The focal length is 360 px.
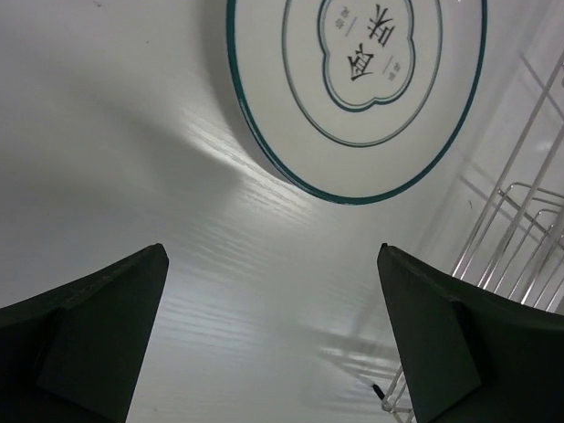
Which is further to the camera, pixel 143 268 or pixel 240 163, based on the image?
pixel 240 163

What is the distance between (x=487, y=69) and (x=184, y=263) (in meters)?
0.259

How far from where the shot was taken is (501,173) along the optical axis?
0.311 meters

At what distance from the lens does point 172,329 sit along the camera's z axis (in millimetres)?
200

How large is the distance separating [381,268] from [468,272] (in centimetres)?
23.0

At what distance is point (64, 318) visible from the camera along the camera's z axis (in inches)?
3.21

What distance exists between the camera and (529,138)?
318 millimetres

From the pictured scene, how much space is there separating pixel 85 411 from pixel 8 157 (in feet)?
0.356

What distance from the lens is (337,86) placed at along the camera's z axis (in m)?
0.204

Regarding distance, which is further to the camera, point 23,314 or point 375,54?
point 375,54

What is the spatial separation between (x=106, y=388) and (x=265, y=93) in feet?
0.474

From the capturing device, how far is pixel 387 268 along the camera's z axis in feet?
0.445

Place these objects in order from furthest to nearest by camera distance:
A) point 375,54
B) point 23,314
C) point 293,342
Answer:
point 293,342 → point 375,54 → point 23,314

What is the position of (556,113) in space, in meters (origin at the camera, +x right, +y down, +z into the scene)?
(0.256, -0.091, 0.327)

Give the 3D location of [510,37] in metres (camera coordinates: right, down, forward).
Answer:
(0.175, -0.133, 0.268)

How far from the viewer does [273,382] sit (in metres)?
0.248

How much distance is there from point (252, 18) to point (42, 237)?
0.140m

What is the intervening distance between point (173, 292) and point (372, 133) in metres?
0.152

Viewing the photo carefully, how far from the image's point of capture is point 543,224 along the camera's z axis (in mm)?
373

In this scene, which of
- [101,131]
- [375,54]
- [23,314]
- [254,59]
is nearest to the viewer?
[23,314]

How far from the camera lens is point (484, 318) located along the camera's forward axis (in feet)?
0.237

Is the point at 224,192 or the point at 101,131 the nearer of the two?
the point at 101,131

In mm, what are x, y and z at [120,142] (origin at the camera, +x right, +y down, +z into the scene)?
(-73, -31, 162)
